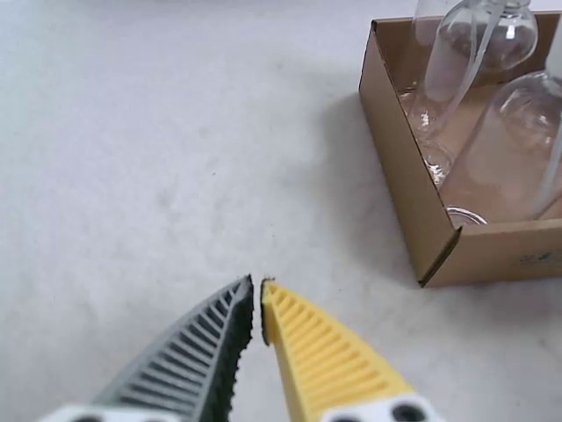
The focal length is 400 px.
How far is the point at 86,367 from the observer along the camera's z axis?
17.2 centimetres

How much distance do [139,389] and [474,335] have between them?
0.508 ft

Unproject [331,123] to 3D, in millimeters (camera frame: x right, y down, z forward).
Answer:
(32, -58, 259)

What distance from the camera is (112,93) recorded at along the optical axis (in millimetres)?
275

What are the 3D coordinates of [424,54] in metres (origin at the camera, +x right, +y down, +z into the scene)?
(0.087, -0.096, 0.243)

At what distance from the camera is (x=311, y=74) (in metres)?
0.290

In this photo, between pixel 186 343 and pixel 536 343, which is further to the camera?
pixel 536 343

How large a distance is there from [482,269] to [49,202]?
0.225 metres

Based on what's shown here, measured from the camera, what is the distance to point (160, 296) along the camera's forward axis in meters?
0.190

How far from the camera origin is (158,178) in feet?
0.763

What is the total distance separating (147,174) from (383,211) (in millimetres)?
138

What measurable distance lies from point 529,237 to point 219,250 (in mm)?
138

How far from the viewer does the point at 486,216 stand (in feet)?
0.674

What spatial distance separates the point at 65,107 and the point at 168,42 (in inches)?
3.75

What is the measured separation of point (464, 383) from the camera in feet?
0.556

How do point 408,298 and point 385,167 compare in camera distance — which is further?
point 385,167

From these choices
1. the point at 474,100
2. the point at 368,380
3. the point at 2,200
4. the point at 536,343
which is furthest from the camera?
the point at 474,100

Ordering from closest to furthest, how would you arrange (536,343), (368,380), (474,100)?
(368,380)
(536,343)
(474,100)

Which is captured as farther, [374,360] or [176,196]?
[176,196]

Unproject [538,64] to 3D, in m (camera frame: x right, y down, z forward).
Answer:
(0.176, -0.101, 0.271)

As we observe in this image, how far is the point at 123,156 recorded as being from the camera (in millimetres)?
243

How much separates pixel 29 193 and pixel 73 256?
0.054 m

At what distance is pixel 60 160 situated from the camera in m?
0.239
